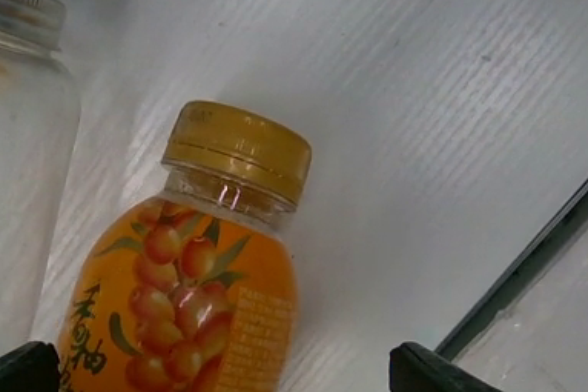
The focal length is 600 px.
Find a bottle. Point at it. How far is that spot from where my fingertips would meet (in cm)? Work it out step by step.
Where the fingertips would meet: at (223, 352), depth ~ 14.9 cm
Bottle: at (178, 325), depth ~ 14.4 cm
Ahead = object depth - fingertip depth = 14.4 - 14.9 = -0.5 cm
Right of the fingertips ~ -1.0 cm
Down from the fingertips ~ -0.7 cm
Total distance = sqrt(ahead**2 + right**2 + down**2) = sqrt((-0.5)**2 + (-1.0)**2 + (-0.7)**2) = 1.3 cm
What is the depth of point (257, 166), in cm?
15.6
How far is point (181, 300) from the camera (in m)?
0.144
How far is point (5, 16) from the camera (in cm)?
13.9
